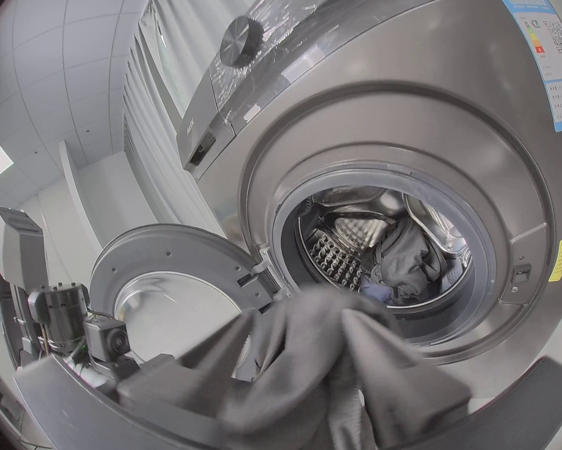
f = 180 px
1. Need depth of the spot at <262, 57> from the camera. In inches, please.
5.3 inches
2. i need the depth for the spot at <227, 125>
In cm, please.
22.2 centimetres
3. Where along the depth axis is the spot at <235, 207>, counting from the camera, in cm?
32.3 centimetres
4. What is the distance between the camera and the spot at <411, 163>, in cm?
12.5 centimetres
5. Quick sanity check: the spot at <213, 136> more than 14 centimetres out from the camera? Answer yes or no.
yes
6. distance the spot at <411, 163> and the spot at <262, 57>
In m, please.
0.174 metres
